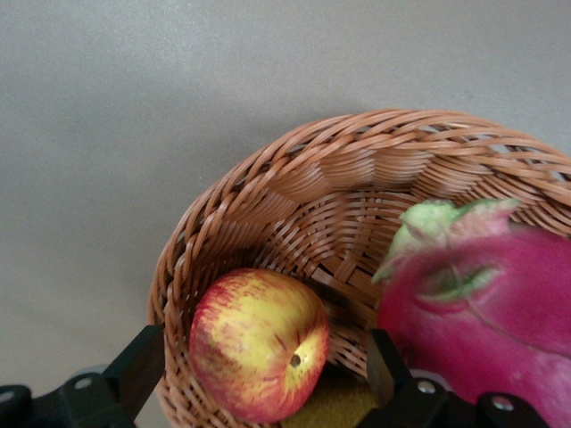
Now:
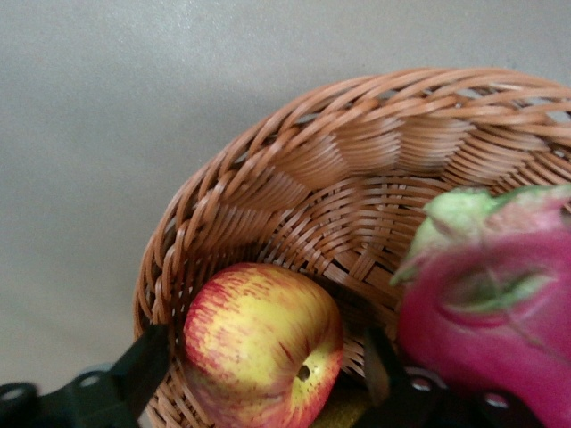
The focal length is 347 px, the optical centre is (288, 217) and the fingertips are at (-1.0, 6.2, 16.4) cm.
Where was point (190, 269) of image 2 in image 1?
[196, 275]
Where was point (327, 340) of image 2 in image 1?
[315, 333]
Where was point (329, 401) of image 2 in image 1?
[317, 388]
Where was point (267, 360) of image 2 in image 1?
[265, 349]
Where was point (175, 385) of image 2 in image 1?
[183, 376]
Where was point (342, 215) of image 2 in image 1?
[326, 225]
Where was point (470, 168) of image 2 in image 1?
[433, 185]
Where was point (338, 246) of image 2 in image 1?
[324, 252]
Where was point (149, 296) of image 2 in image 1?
[161, 299]
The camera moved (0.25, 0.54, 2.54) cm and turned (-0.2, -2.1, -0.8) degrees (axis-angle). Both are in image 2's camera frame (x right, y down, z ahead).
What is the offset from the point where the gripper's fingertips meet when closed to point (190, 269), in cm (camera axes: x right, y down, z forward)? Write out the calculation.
Match in image 1: (196, 275)
Lens distortion: small
Corrected for the turn = (196, 275) rotated by (0.2, 2.1, 0.8) degrees = (209, 272)
Disparity in x = 209 - 190 = 19 px
Pixels from centre = 209 - 288 = -79 px
Depth = (focal length * move right - pixels from centre * move ahead) / disparity = (347 * 0.25 - (-79) * 2.54) / 19 = (86.75 - (-200.66)) / 19 = 287.41 / 19 = 15.1 cm
Right of the camera = (x - centre x) * depth / focal length = (190 - 288) * 15.1 / 347 = -4.3 cm
Down from the camera = (y - centre y) * depth / focal length = (269 - 217) * 15.1 / 347 = 2.3 cm
From the fingertips = (right, down, depth) - fingertips = (-4.3, 2.3, 15.1) - (-1.0, 6.2, 16.4) = (-3.3, -3.9, -1.3) cm
Would closing now pinch that exact spot? no
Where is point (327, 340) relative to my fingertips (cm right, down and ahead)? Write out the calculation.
Match in image 1: (315, 333)
Lens distortion: small
Corrected for the turn = (315, 333) rotated by (0.2, 2.1, 0.8) degrees = (326, 333)
Disparity in y = 333 - 340 = -7 px, too small to triangulate
Depth by eye: about 14.5 cm
Right of the camera = (x - centre x) * depth / focal length = (327 - 288) * 14.5 / 347 = 1.6 cm
Down from the camera = (y - centre y) * depth / focal length = (340 - 217) * 14.5 / 347 = 5.1 cm
From the fingertips = (right, down, depth) - fingertips = (1.6, 5.1, 14.5) - (-1.0, 6.2, 16.4) = (2.6, -1.1, -1.9) cm
Would closing now pinch that exact spot? maybe
